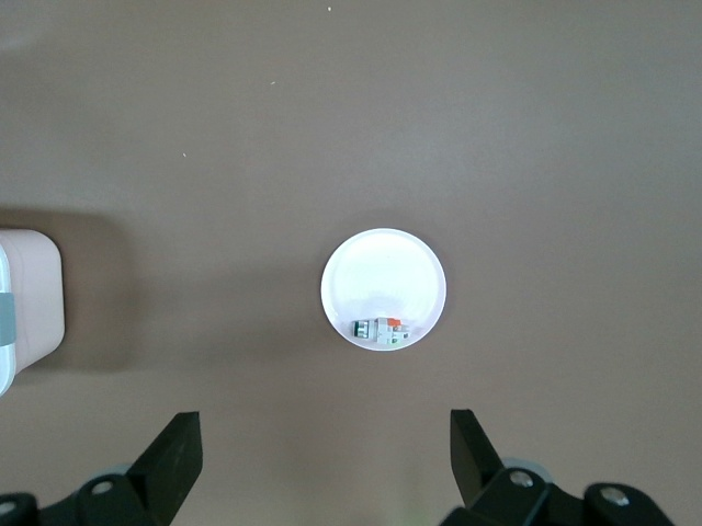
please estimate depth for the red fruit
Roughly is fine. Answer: This image doesn't seem to have a red fruit in it.
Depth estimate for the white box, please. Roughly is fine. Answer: 56 cm
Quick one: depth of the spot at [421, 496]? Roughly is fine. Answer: 69 cm
